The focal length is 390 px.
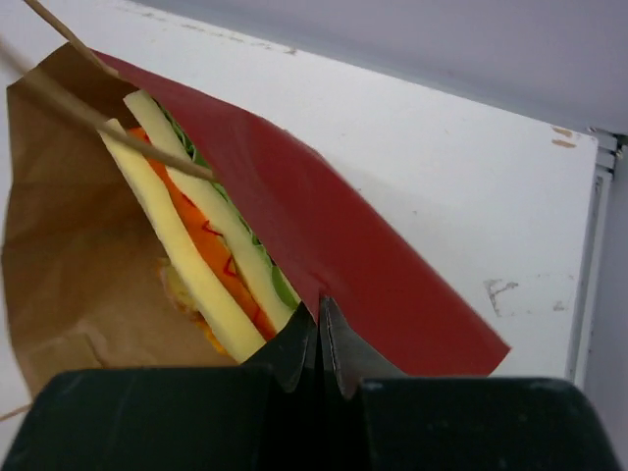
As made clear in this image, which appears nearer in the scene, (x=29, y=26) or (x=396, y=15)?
(x=396, y=15)

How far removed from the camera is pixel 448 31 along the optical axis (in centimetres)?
48.3

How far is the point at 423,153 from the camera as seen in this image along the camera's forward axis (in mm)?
505

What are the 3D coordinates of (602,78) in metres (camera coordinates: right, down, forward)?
(0.345, -0.201, 0.469)

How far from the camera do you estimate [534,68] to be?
1.598 ft

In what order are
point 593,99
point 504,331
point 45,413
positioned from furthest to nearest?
point 593,99 → point 504,331 → point 45,413

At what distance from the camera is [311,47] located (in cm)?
56.7

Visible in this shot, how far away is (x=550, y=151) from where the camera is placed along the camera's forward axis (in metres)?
0.510

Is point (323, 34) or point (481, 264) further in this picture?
point (323, 34)

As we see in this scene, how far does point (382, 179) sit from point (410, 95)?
5.44 inches

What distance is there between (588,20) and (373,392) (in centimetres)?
54.1

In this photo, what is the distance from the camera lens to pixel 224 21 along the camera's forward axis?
1.888ft

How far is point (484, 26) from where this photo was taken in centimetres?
46.0

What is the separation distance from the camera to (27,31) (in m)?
0.562

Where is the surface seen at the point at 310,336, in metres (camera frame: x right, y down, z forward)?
(-0.003, 0.025, 0.101)

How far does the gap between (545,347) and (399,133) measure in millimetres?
313

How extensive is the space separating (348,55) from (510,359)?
45.9 cm

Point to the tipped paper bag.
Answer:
[324,236]
